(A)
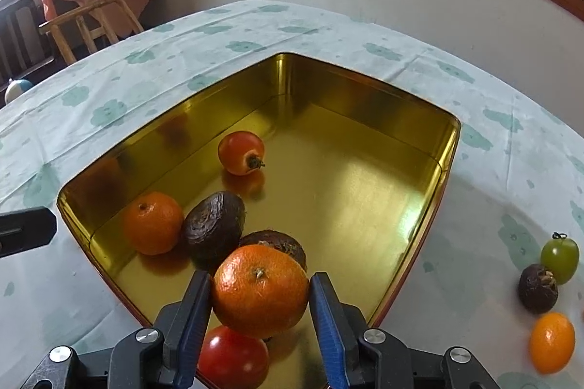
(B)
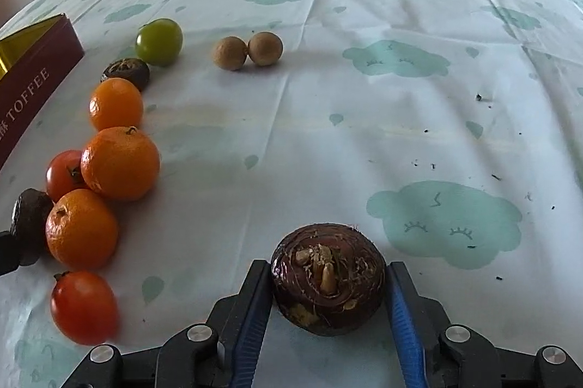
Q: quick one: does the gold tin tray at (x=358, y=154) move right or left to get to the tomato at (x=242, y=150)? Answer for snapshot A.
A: left
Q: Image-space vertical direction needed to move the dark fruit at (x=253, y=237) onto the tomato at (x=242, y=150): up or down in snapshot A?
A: up
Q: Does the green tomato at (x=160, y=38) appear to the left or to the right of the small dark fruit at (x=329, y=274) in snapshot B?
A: left
